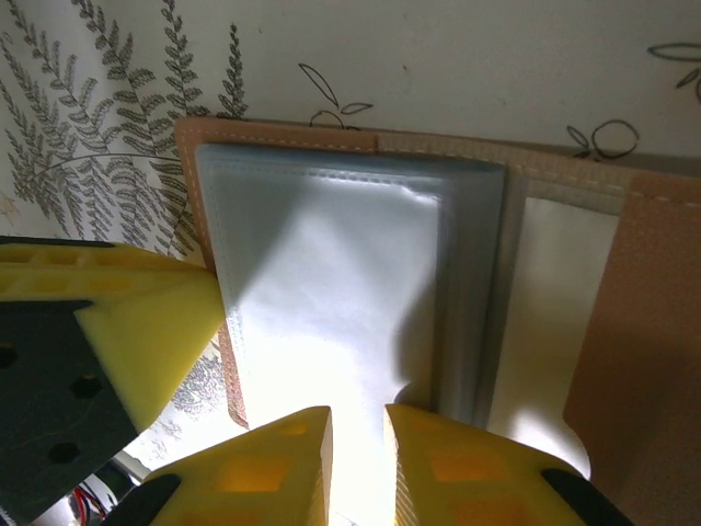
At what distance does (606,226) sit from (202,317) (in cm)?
9.8

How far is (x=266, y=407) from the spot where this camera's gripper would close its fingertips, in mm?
39

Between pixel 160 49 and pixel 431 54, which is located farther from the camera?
pixel 160 49

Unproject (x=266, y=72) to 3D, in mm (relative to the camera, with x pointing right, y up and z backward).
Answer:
(-19, 41, -91)

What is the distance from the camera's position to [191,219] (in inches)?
5.00

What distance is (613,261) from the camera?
66 mm

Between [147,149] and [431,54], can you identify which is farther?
[147,149]

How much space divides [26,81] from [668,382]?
0.649 feet

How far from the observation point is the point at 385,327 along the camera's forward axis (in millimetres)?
84

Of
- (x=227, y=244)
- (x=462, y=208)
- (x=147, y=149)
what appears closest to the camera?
(x=462, y=208)

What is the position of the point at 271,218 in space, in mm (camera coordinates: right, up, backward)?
(-17, 9, -87)

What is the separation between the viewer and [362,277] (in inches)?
3.20

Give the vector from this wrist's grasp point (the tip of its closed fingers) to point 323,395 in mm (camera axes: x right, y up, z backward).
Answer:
(-9, 3, -11)

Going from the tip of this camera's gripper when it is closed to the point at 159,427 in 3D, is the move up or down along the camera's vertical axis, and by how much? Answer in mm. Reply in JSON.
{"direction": "down", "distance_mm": 46}

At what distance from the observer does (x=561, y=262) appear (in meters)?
0.071

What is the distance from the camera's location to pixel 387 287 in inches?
3.12

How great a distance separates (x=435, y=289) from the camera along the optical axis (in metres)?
0.074

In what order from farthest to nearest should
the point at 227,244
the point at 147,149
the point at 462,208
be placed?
the point at 147,149, the point at 227,244, the point at 462,208

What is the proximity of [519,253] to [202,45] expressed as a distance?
0.274ft

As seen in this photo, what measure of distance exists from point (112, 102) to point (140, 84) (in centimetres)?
1.7

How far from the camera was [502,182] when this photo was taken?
7.1 centimetres

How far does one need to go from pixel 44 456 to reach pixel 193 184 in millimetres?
74

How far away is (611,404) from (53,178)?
19.4 centimetres

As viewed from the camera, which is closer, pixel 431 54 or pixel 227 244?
pixel 431 54

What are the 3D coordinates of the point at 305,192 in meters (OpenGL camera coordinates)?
(-0.009, 0.013, -0.080)

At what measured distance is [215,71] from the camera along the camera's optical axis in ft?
0.325

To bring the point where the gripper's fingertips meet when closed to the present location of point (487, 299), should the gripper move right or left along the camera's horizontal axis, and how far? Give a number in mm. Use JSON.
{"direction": "right", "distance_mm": 24}
